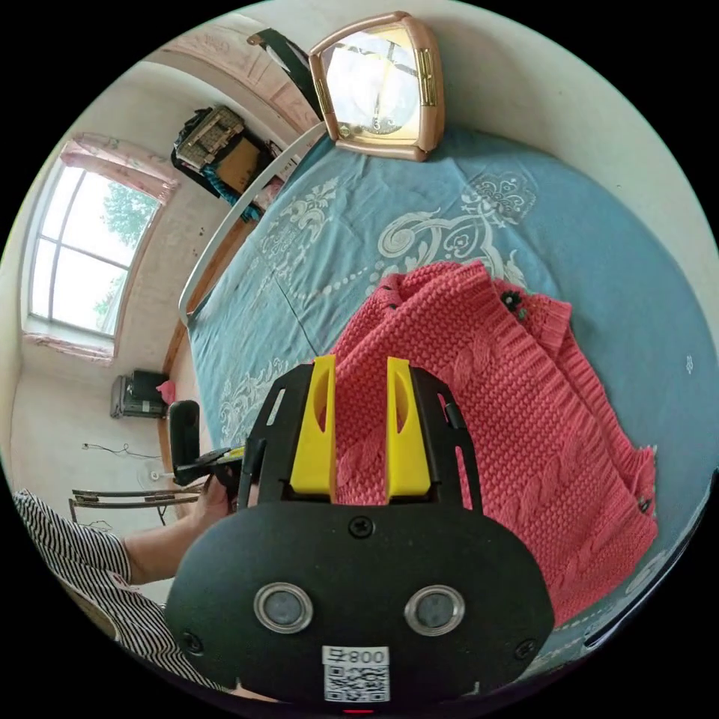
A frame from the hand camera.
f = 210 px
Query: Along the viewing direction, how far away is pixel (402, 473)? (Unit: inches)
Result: 2.5
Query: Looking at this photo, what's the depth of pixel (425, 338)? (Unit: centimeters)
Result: 19.6
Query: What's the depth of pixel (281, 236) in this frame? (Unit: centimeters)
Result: 44.8
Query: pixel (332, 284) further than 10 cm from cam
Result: Yes.
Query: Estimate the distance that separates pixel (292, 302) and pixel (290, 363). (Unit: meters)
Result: 0.121
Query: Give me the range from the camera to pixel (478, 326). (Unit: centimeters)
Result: 18.7
